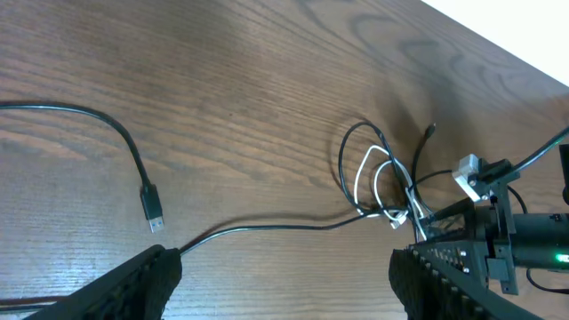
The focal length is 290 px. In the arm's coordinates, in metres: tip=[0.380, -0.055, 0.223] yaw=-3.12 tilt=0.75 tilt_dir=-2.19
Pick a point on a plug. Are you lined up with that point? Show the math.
Plug: at (153, 213)
Spot straight below the gripper: (176, 215)
Error right in the image ≈ -0.022 m
Error up in the image ≈ 0.002 m
Image right, in the arm's axes = (cos(yaw), sin(yaw)) = (cos(-3.12), sin(-3.12)) = (-1.000, -0.022)
Image up, in the arm's axes = (-sin(yaw), cos(yaw)) = (0.022, -1.000)
Move = error right * image right + error up * image up = -0.022 * (-1.000, -0.022) + 0.002 * (0.022, -1.000) = (0.022, -0.002) m
Target = tip + move = (0.380, -0.055) + (0.022, -0.002) = (0.402, -0.057) m
Distance to move = sqrt(0.022^2 + (-0.002)^2) = 0.022 m
Lined up (within 0.02 m)? 0.022 >= 0.02, so no
